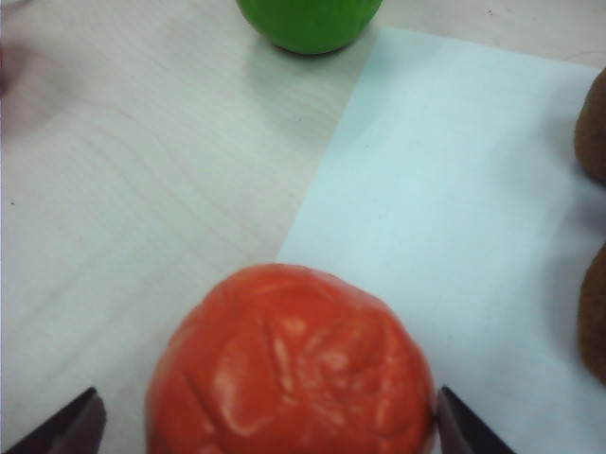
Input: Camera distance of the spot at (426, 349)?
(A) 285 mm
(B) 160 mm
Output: B
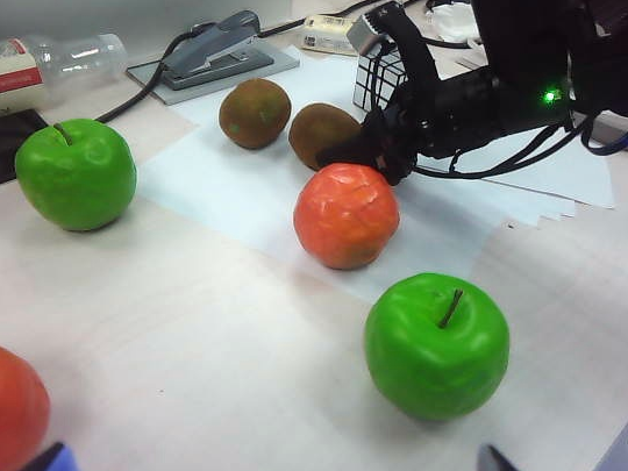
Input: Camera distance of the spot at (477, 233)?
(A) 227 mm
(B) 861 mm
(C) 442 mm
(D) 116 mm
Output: C
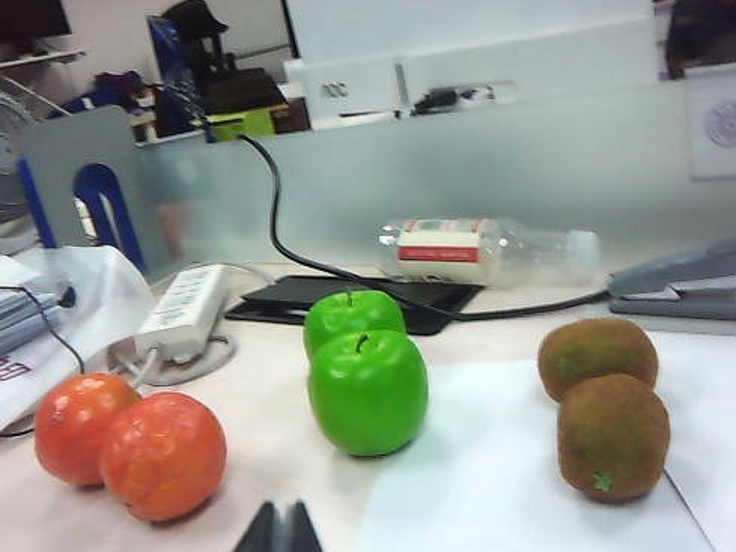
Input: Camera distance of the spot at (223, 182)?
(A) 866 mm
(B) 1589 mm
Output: A
